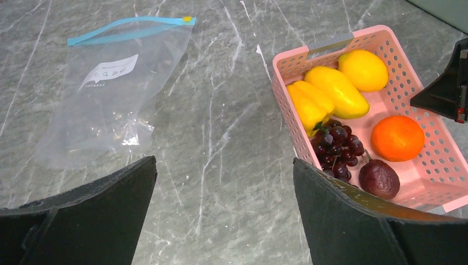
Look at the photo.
Question: How far from the camera would you say the pink basket is?
Options: 2.5 inches | 8.4 inches | 15.5 inches | 4.6 inches
Answer: 15.5 inches

Question: What gripper opening do I need for the yellow pepper @ <314, 105>?
Options: 8.6 inches | 4.4 inches | 2.2 inches
Answer: 2.2 inches

Question: wondering how long the yellow pepper @ <314, 105> is
Options: 1.9 inches | 3.2 inches
Answer: 3.2 inches

Question: In this picture, how far from the camera is the yellow pepper @ <314, 105>?
Options: 9.0 inches | 14.7 inches
Answer: 14.7 inches

